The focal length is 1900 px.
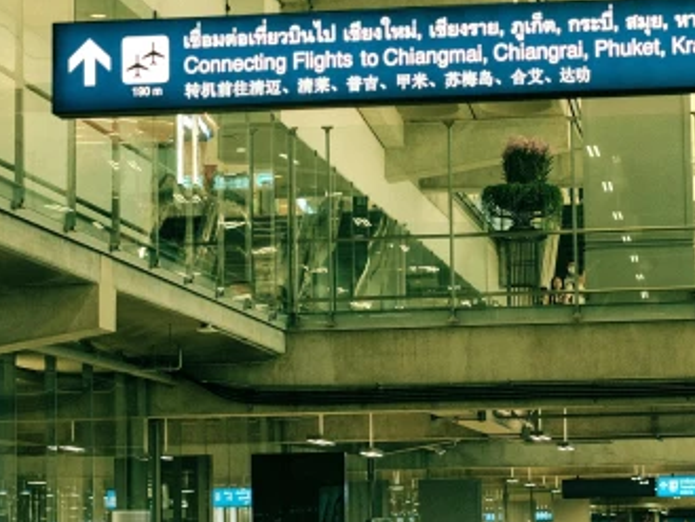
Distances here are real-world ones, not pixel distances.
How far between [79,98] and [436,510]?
4415 centimetres

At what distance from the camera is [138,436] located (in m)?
26.4

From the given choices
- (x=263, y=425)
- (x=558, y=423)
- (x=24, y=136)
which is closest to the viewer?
(x=24, y=136)

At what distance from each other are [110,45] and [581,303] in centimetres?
1305

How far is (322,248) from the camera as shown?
83.3 feet

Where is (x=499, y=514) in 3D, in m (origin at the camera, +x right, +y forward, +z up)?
(5.18, 64.35, -8.64)

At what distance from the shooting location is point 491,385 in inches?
990

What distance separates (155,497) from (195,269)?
693cm

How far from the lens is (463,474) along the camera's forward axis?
178ft

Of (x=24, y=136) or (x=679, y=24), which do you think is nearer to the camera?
(x=679, y=24)

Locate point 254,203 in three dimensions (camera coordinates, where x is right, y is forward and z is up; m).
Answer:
(-1.14, 23.30, 0.70)

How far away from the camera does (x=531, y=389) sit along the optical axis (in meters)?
25.3

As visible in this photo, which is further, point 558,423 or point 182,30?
point 558,423

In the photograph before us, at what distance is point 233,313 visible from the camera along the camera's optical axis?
22.8 meters

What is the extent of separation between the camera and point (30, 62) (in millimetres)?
15999

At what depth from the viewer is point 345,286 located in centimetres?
2557

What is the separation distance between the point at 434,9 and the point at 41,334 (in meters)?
6.79

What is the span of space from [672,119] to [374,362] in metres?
5.18

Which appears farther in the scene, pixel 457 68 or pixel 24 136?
pixel 24 136

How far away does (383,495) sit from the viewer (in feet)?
136

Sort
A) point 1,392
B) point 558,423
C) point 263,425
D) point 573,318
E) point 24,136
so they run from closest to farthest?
point 24,136 < point 1,392 < point 573,318 < point 263,425 < point 558,423

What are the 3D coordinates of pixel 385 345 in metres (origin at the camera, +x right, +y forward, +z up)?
(0.51, 25.35, -1.13)

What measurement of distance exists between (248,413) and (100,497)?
10.1ft
